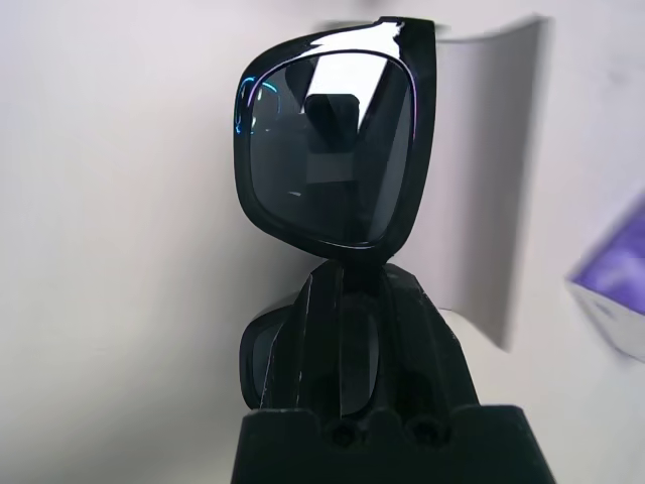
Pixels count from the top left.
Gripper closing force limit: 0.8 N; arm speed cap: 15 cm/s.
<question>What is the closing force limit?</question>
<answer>0.8 N</answer>
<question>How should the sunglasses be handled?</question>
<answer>Hold them gently by the frame and avoid squeezing or scratching the lenses.</answer>
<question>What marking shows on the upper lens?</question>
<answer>It has a bright white reflection with dark shapes in it.</answer>
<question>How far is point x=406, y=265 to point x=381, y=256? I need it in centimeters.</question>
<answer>11.0</answer>
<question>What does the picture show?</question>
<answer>A black gripper is at a pair of black sunglasses above a pale surface, with a blurry purple and white object off to the right.</answer>
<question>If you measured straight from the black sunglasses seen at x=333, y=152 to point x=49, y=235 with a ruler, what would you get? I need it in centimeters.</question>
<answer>13.0</answer>
